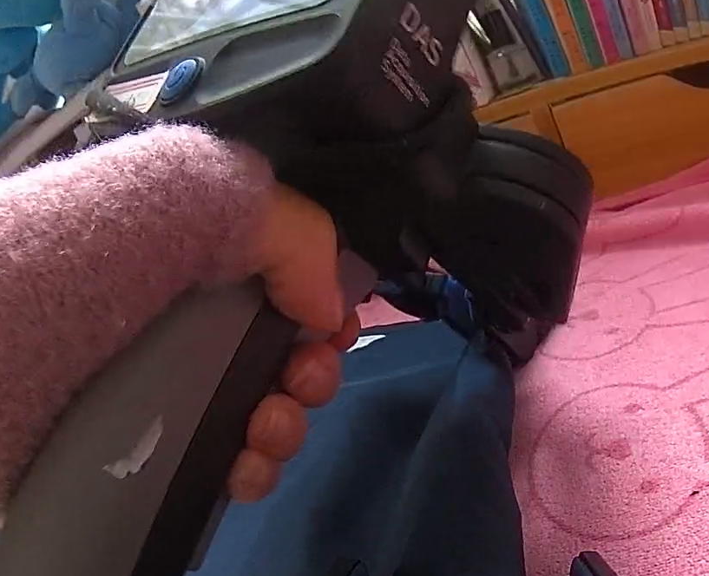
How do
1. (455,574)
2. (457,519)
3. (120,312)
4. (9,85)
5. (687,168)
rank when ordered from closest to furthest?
(120,312)
(455,574)
(457,519)
(687,168)
(9,85)

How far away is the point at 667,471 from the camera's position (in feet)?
0.55

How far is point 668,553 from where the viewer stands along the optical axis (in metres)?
0.14

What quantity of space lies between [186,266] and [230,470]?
41 millimetres

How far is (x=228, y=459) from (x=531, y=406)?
0.14 meters

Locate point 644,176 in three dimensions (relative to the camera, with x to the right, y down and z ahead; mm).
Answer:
(175, -75, 374)

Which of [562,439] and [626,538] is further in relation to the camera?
[562,439]

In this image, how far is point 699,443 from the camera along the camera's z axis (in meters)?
0.17

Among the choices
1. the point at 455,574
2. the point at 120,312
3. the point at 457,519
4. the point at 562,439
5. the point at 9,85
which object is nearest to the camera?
the point at 120,312

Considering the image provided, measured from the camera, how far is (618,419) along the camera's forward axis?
0.20 m

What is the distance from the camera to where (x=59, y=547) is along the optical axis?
9.5 cm

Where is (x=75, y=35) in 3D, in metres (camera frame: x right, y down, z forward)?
(-0.235, -0.217, 0.477)

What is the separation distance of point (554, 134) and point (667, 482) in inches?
10.77

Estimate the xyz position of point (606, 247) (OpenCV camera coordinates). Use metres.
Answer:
(0.133, -0.025, 0.332)

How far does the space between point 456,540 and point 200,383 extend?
0.07 metres

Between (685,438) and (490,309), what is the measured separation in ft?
0.24

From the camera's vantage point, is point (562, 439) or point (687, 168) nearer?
point (562, 439)

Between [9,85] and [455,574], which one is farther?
[9,85]

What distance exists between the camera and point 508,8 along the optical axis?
0.41 metres

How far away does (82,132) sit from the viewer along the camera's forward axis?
50.1 cm

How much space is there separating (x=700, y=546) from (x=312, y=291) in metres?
0.11

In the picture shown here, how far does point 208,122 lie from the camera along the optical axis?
12.3 centimetres

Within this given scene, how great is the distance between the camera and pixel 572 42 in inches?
15.09
